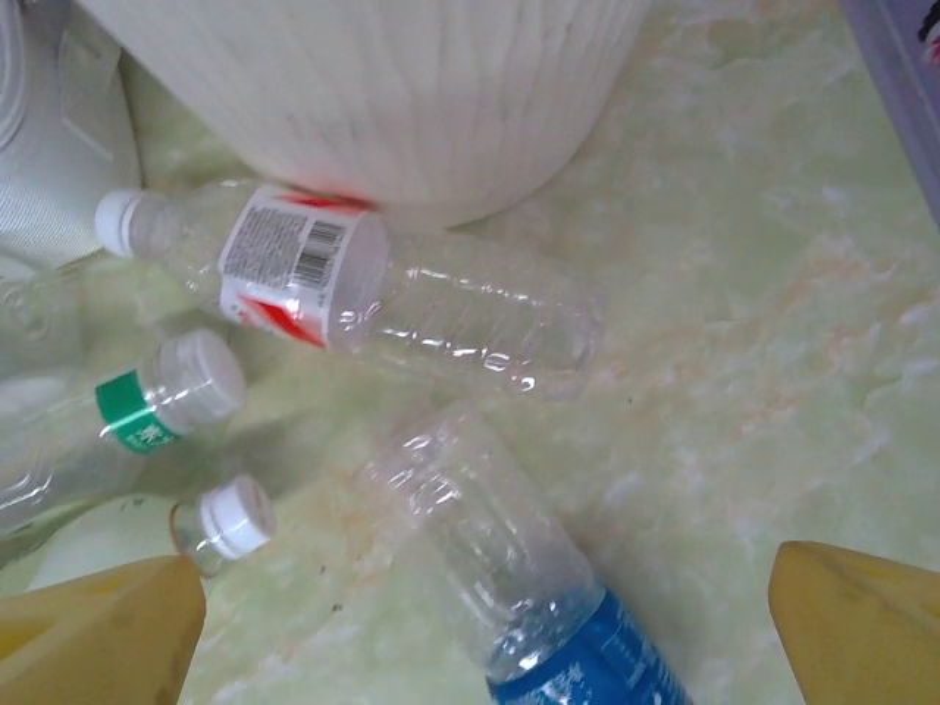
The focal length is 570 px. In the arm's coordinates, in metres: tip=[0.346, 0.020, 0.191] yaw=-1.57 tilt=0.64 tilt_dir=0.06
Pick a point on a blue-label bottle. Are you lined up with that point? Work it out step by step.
Blue-label bottle: at (505, 566)
Where the gripper would land if lowered straight down: (501, 507)
Offset right in the picture ≈ 0.002 m
Offset up in the picture ≈ -0.023 m
Picture right, in the arm's axes = (cos(yaw), sin(yaw)) = (cos(-1.57), sin(-1.57)) = (0.001, -1.000)
Picture up, in the arm's axes = (-sin(yaw), cos(yaw)) = (1.000, 0.001)
Move = offset right · picture right + offset up · picture up = 0.002 · (0.001, -1.000) + (-0.023) · (1.000, 0.001) = (-0.023, -0.002) m
New position = tip + move = (0.346, 0.020) + (-0.023, -0.002) = (0.323, 0.018) m
Length of the move = √((-0.023)² + (-0.002)²) = 0.023 m
Lined up (within 0.02 m)? 0.023 ≥ 0.02, so no
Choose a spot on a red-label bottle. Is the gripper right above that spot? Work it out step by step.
Red-label bottle: at (301, 273)
Where the gripper would land if lowered straight down: (501, 507)
Offset right in the picture ≈ -0.074 m
Offset up in the picture ≈ 0.095 m
Picture right, in the arm's axes = (cos(yaw), sin(yaw)) = (cos(-1.57), sin(-1.57)) = (0.001, -1.000)
Picture up, in the arm's axes = (-sin(yaw), cos(yaw)) = (1.000, 0.001)
Move = offset right · picture right + offset up · picture up = -0.074 · (0.001, -1.000) + 0.095 · (1.000, 0.001) = (0.095, 0.074) m
New position = tip + move = (0.346, 0.020) + (0.095, 0.074) = (0.441, 0.094) m
Length of the move = √(0.095² + 0.074²) = 0.120 m
Lined up (within 0.02 m)? 0.120 ≥ 0.02, so no
